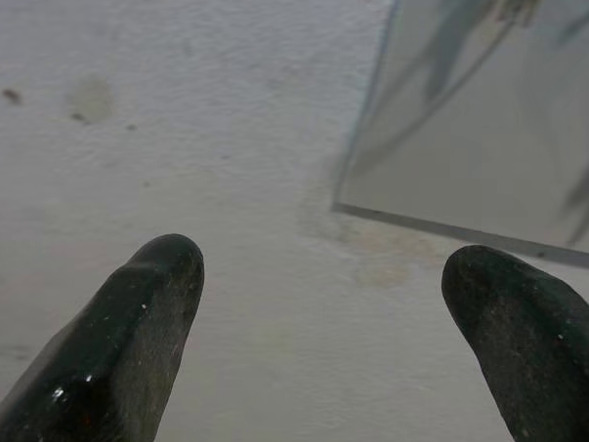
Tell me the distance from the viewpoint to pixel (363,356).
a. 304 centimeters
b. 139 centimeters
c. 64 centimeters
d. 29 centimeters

d.

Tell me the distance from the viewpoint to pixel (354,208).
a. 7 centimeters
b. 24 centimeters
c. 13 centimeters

b.

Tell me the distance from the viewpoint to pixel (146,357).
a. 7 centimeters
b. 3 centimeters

a.

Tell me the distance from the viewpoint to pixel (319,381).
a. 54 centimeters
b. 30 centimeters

b.

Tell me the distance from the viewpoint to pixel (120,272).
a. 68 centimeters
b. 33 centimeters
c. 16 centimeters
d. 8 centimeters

d.

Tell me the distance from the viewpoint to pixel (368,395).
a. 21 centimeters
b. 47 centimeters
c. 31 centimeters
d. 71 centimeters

c.

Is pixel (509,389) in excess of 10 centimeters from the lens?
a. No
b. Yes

a.

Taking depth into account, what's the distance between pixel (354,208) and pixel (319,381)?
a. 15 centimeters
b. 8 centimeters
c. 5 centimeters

a.

